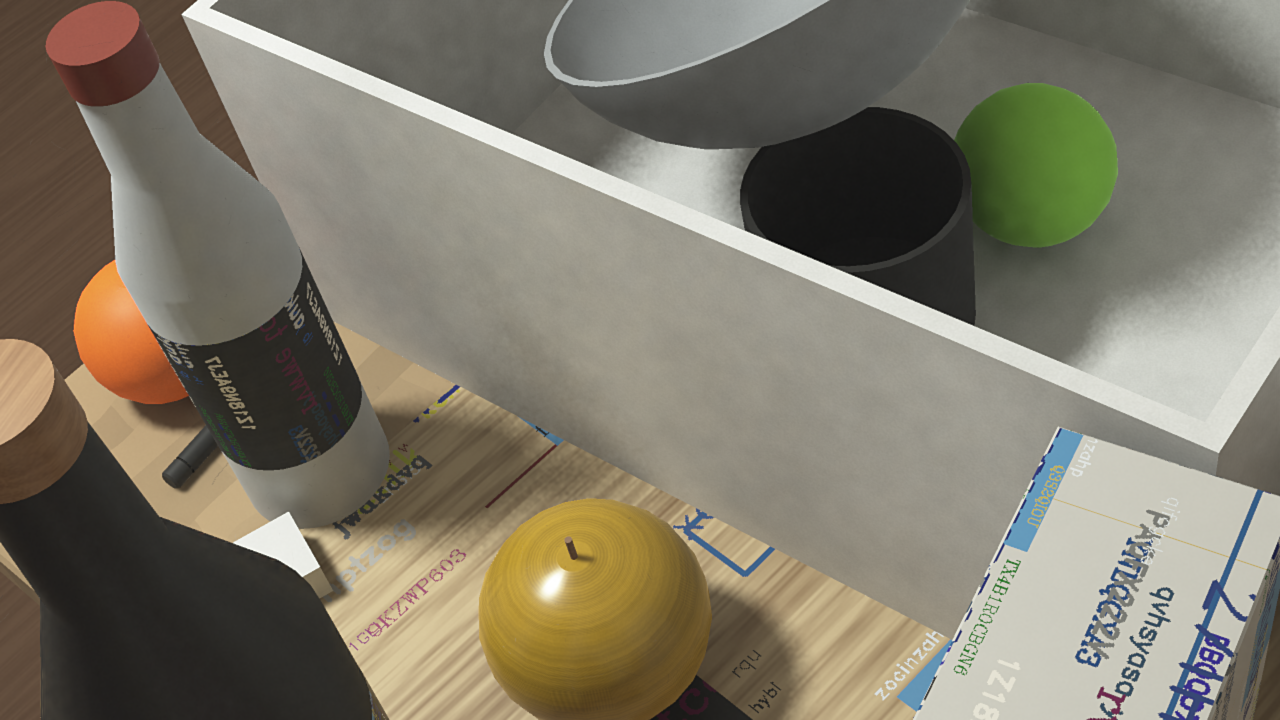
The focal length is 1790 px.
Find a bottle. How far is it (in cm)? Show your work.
Location: (222, 283)
Opposite edges: (137, 305), (285, 220)
Size in pixels = sqrt((285 - 137)^2 + (305 - 220)^2) = 171 px
True size ≈ 5.8 cm
Depth = focal length * true size / size in pixels = 1790 * 5.8 / 171 = 60.7 cm
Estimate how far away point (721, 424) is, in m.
0.621
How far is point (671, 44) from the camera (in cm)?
75.0
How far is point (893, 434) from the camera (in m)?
0.554
